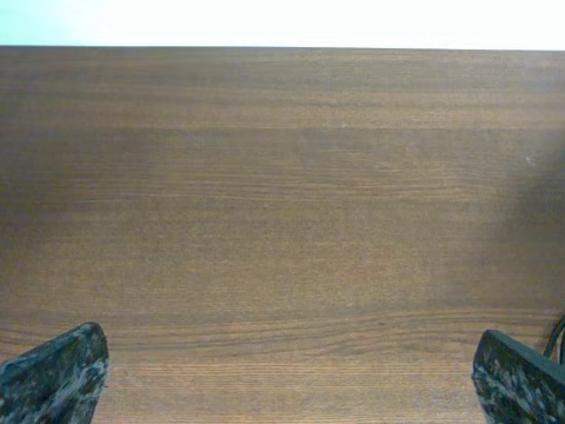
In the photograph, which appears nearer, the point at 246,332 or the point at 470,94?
the point at 246,332

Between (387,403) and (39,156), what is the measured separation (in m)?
0.48

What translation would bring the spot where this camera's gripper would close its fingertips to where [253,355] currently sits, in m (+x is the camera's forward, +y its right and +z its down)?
(0.278, -0.031, 0.105)

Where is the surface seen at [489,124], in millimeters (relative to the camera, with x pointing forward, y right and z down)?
(495, 275, -117)

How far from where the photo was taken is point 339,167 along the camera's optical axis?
46.7 cm

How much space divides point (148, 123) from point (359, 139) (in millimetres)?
272

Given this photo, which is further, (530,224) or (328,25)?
(328,25)

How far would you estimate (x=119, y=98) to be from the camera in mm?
519

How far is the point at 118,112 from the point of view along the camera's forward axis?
0.51 meters

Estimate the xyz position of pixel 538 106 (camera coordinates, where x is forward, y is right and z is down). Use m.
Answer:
(0.507, 0.352, -0.145)

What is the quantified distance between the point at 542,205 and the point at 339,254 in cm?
25.5

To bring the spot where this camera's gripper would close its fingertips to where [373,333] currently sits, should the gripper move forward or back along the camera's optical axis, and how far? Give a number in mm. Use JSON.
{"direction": "forward", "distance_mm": 285}

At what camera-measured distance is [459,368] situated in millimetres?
364

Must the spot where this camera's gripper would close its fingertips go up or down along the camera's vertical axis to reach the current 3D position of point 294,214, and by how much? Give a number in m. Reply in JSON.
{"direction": "up", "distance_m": 0.031}

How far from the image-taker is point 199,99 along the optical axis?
517 mm

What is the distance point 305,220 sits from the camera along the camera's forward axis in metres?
0.44

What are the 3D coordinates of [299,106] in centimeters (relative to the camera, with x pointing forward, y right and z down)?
(50.9, 2.3, -14.0)

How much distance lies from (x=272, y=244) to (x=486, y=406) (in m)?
0.34

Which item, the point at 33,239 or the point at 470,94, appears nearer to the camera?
the point at 33,239

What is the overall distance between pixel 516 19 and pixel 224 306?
1.766 feet

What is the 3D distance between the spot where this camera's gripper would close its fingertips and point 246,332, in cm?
30.3

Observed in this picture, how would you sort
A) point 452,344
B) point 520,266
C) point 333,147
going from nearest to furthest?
point 452,344 → point 520,266 → point 333,147

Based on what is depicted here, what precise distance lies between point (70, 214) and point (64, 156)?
8.5 centimetres

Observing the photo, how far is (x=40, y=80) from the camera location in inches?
21.01

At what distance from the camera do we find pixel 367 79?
52.9 cm

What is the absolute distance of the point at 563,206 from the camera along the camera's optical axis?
0.44 m

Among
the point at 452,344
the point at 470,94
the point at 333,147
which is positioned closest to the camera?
the point at 452,344
